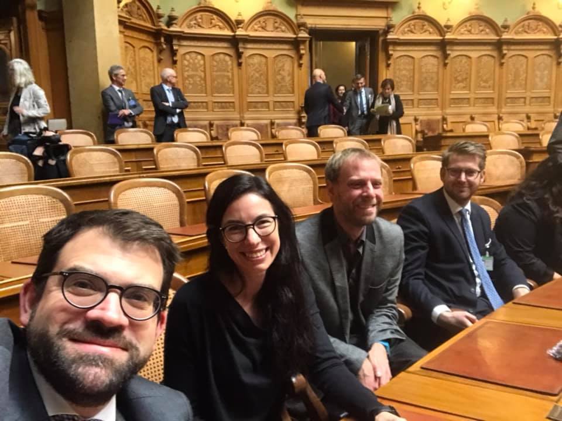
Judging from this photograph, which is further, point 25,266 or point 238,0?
point 238,0

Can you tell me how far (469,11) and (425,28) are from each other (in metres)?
0.99

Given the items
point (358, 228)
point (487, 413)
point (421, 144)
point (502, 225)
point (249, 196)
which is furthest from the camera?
point (421, 144)

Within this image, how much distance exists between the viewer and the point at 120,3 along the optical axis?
7332 mm

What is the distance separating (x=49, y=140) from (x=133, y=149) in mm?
953

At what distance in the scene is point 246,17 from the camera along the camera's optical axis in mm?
9250

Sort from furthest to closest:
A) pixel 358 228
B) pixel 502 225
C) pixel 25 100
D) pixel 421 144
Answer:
pixel 421 144, pixel 25 100, pixel 502 225, pixel 358 228

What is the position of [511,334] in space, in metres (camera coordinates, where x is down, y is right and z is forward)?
(0.35, 0.66, 1.48)

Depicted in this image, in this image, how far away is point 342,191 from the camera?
1.98 meters

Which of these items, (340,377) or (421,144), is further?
(421,144)

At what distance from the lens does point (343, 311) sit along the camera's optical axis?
6.35 feet

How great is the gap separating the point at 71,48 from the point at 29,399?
6.94 meters

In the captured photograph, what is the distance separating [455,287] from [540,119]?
31.6 feet

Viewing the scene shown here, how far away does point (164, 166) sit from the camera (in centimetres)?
448

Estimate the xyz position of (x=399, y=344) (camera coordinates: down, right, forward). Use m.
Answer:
(0.53, 0.47, 2.07)

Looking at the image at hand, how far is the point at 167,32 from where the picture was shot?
28.0 ft

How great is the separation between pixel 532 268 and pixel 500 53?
29.4ft

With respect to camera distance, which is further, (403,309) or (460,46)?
(460,46)

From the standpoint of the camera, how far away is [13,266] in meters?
2.04

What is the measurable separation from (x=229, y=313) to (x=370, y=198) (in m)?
0.75

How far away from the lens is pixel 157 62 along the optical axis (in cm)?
857

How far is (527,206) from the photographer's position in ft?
8.79

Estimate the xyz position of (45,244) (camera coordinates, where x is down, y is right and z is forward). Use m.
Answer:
(0.06, -0.42, 0.93)
